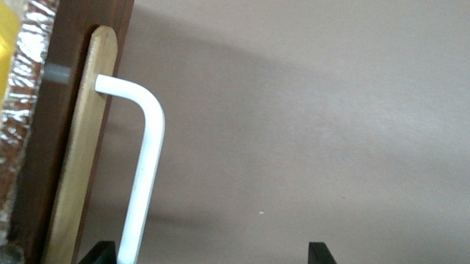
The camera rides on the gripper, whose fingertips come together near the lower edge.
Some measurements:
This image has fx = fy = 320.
(1) how far r the fingers from the white U-shaped bar handle
Give it in millimetres.
Solution: 99 mm.
